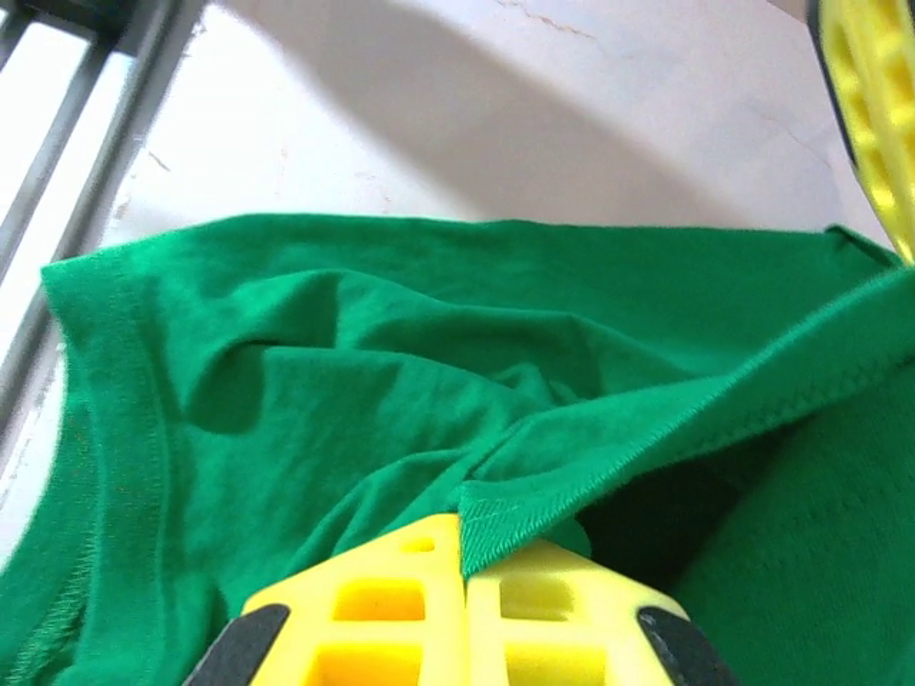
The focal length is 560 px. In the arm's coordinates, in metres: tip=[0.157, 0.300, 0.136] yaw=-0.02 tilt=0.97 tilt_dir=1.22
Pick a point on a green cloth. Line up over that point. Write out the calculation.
Green cloth: at (293, 386)
Where the gripper would land: (462, 543)
Gap right in the image ≈ -0.017 m
Gap up in the image ≈ 0.058 m
Image right, in the arm's axes = (cos(yaw), sin(yaw)) = (cos(-0.02), sin(-0.02)) = (1.000, -0.020)
Image up, in the arm's axes = (-sin(yaw), cos(yaw)) = (0.020, 1.000)
Move = gap right × image right + gap up × image up = -0.017 × (1.000, -0.020) + 0.058 × (0.020, 1.000) = (-0.016, 0.058) m
Target = tip + move = (0.157, 0.300) + (-0.016, 0.058) = (0.141, 0.358) m
Length of the move = √((-0.016)² + 0.058²) = 0.060 m
Already lined up (within 0.02 m)? 0.060 ≥ 0.02, so no
